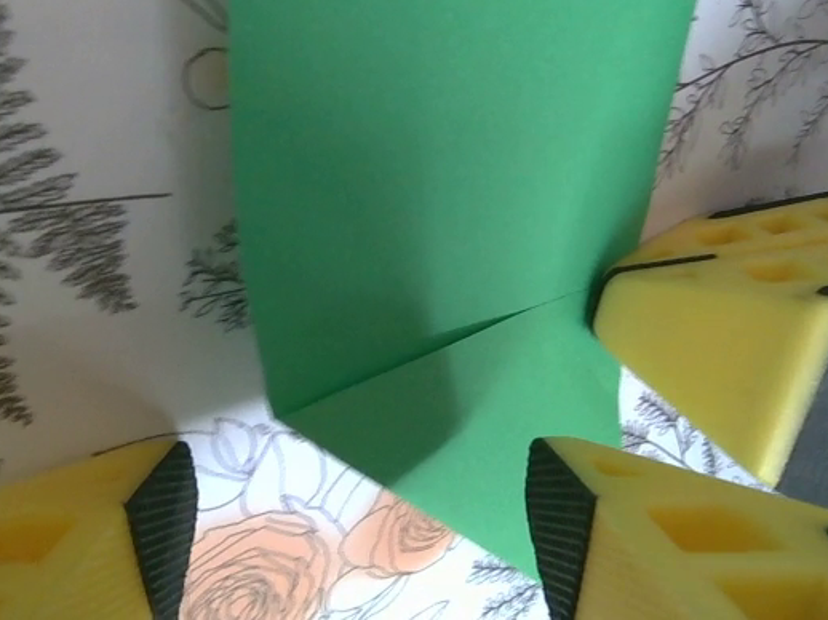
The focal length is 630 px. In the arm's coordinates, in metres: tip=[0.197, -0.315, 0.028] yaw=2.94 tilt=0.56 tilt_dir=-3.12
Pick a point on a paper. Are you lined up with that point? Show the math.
Paper: at (472, 141)
Spot straight below the gripper: (322, 424)
Offset right in the picture ≈ 0.028 m
Offset up in the picture ≈ 0.044 m
Picture right, in the arm's axes = (cos(yaw), sin(yaw)) = (cos(2.94), sin(2.94)) = (-0.980, 0.200)
Picture up, in the arm's axes = (-sin(yaw), cos(yaw)) = (-0.200, -0.980)
Move = offset right * picture right + offset up * picture up = 0.028 * (-0.980, 0.200) + 0.044 * (-0.200, -0.980) = (-0.036, -0.038) m
Target = tip + move = (0.197, -0.315) + (-0.036, -0.038) = (0.161, -0.353) m
Length of the move = sqrt((-0.036)^2 + (-0.038)^2) = 0.052 m
Lined up (within 0.02 m)? 0.052 >= 0.02, so no
